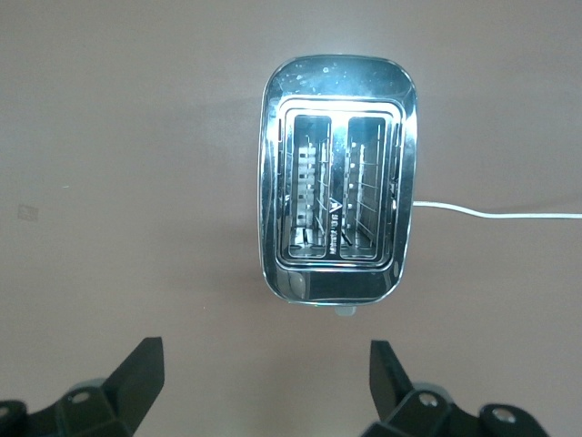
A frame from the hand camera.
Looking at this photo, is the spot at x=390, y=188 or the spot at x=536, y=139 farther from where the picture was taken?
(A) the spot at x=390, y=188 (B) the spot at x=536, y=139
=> (B) the spot at x=536, y=139
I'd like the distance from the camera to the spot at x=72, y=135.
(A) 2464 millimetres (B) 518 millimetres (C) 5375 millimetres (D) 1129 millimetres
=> (B) 518 millimetres
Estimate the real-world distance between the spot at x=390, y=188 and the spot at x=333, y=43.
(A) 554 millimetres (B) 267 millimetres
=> (B) 267 millimetres
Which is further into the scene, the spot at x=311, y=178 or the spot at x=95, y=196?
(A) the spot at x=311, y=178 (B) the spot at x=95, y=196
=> (B) the spot at x=95, y=196
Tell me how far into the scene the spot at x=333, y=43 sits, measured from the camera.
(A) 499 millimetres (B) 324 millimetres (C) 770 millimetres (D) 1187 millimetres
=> (A) 499 millimetres
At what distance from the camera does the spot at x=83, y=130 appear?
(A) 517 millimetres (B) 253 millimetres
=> (A) 517 millimetres
